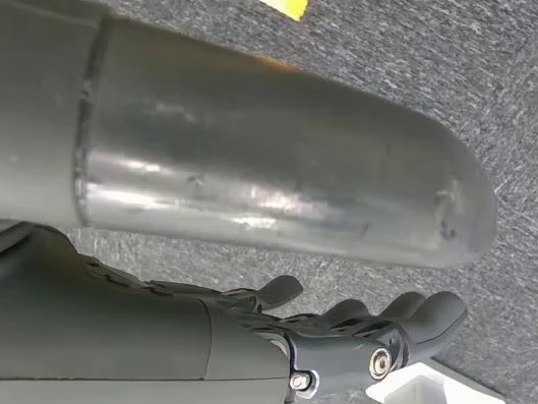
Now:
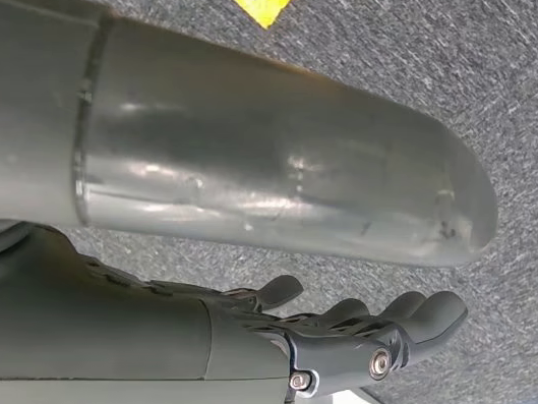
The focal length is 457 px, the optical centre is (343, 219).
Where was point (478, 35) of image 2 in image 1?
out of view
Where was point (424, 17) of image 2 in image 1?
out of view
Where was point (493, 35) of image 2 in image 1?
out of view
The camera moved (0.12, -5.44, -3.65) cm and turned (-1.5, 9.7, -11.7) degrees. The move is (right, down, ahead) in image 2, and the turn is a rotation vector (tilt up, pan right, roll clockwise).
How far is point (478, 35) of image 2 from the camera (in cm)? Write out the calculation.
Match in image 1: out of view, so can't triangulate
Estimated depth: about 70.2 cm
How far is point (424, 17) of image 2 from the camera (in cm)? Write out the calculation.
Match in image 1: out of view, so can't triangulate
Estimated depth: about 71.1 cm
